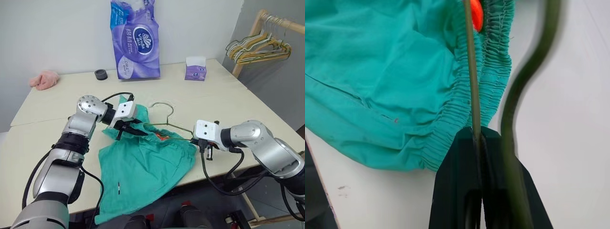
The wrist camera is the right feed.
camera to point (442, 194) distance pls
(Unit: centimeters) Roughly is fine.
6 centimeters
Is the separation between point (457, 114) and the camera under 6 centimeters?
No
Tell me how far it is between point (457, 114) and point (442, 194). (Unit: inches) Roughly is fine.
3 inches
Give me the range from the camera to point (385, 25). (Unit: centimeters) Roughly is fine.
16 centimeters
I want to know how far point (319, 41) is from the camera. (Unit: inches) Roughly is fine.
6 inches
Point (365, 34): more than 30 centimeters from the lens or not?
No
